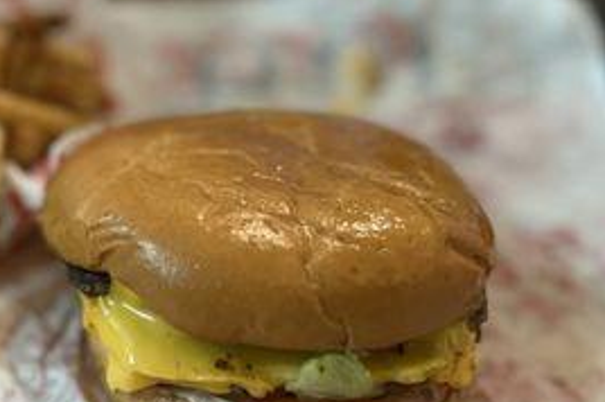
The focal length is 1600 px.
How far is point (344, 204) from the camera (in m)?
0.387
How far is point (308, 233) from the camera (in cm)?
37.9
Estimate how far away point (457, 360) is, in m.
0.396
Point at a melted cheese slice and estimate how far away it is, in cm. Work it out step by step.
Location: (244, 364)
Opposite edges: (91, 337), (475, 369)
Size in pixels = √((475 − 91)² + (369 − 337)²) = 385 px
Actual size ≈ 9.3 cm
Depth = focal length × actual size / size in pixels = 1600 × 9.3 / 385 = 38.6 cm
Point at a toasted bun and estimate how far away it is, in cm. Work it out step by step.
Location: (276, 229)
Opposite edges: (50, 197), (488, 256)
Size in pixels = √((488 − 50)² + (256 − 197)²) = 442 px
Actual size ≈ 10.6 cm
Depth = focal length × actual size / size in pixels = 1600 × 10.6 / 442 = 38.4 cm
